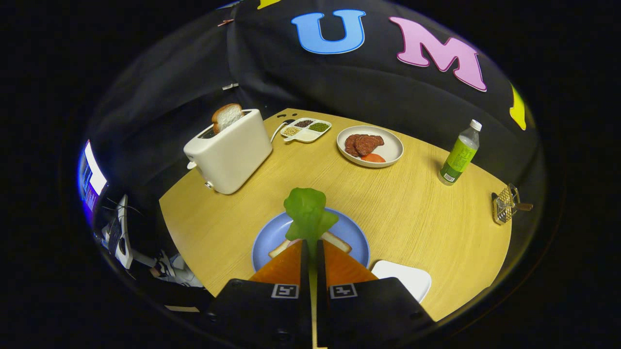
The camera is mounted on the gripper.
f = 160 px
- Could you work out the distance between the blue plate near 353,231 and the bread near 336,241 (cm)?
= 4.0
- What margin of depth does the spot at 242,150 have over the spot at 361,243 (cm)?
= 10.6
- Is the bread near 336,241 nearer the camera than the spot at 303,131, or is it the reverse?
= bread near 336,241
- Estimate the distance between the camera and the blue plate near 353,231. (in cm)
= 26.7
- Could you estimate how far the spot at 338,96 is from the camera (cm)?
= 58.9
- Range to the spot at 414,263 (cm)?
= 21.7
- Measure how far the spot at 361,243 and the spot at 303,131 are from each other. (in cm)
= 44.3
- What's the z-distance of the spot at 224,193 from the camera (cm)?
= 35.9
